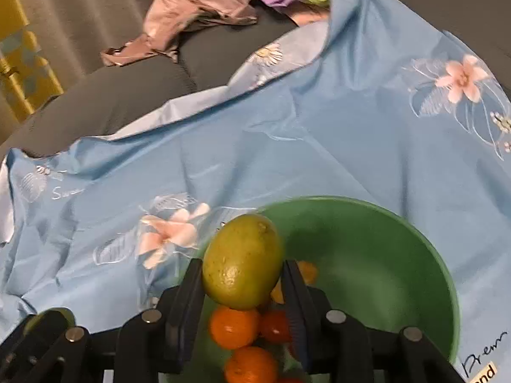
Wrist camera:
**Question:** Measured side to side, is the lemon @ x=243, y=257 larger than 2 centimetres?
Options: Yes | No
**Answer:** Yes

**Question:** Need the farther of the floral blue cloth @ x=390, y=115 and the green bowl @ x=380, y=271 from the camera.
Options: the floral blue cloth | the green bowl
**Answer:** the floral blue cloth

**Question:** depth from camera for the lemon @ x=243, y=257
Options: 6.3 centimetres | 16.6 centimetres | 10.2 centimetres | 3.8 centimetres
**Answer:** 10.2 centimetres

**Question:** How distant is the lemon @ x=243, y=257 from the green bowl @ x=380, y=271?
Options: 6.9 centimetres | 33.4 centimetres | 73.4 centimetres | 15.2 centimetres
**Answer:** 15.2 centimetres

